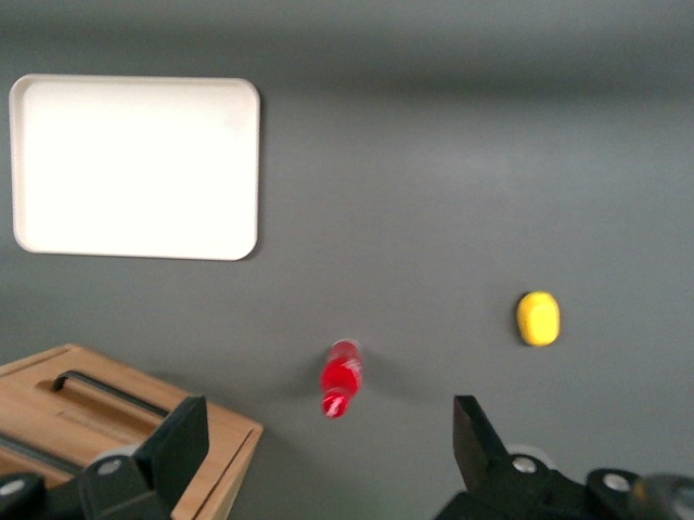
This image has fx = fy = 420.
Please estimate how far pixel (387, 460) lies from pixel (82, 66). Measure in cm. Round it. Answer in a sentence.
Measured point to point, pixel (387, 460) and pixel (82, 66) are 77 centimeters apart.
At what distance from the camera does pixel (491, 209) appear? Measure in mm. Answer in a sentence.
The depth of pixel (491, 209) is 621 millimeters.
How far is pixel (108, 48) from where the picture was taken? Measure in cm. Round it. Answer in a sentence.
The camera sees pixel (108, 48) at a depth of 62 centimeters.
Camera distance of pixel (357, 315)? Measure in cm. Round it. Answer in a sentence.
From the lens, pixel (357, 315) is about 64 centimeters away.
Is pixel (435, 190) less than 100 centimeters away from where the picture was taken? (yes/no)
Yes
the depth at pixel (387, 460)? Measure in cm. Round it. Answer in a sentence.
Seen from the camera, pixel (387, 460) lies at a depth of 66 centimeters.
